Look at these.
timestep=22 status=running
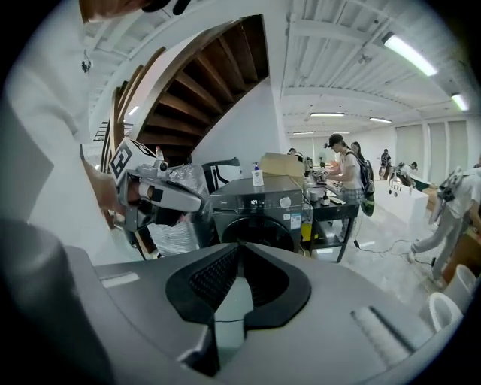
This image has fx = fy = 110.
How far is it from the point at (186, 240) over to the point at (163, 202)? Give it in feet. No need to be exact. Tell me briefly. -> Estimated: 3 ft.
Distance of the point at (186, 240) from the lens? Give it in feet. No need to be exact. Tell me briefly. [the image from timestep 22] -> I'd estimate 3 ft.
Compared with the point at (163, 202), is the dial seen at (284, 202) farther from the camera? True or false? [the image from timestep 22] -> true
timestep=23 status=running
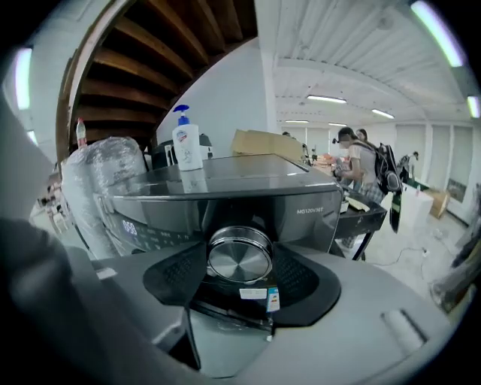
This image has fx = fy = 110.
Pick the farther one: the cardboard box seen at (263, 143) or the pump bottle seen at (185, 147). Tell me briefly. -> The cardboard box, it's more distant.
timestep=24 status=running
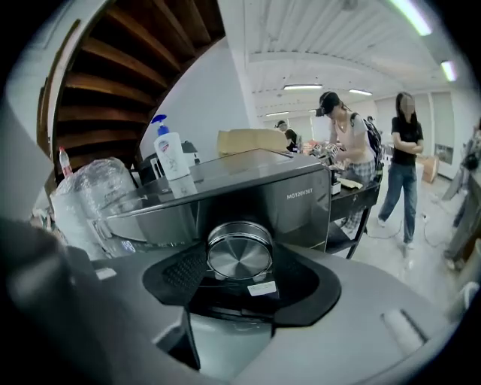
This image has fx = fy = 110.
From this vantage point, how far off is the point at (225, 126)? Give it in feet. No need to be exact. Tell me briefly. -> It's about 5 ft away.
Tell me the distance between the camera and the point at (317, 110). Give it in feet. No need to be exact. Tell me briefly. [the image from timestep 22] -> Around 10 ft.
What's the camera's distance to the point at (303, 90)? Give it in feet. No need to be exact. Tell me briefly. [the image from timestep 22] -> Maybe 7 ft.
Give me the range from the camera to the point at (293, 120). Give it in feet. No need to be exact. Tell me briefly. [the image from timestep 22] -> 13 ft from the camera.
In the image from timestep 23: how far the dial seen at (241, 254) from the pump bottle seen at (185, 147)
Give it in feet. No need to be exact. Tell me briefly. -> That's roughly 1 ft.
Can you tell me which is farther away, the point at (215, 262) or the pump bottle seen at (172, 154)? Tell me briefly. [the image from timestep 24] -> The pump bottle seen at (172, 154) lies farther out.
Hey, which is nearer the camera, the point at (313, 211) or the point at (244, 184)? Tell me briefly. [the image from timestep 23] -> Going with the point at (313, 211).
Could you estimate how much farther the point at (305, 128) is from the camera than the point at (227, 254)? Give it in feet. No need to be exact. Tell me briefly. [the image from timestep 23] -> The gap is 13 ft.
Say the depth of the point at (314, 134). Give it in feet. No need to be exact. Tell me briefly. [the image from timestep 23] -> It's roughly 13 ft from the lens.
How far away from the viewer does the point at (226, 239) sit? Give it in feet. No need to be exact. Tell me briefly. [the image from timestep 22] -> Maybe 3 ft.
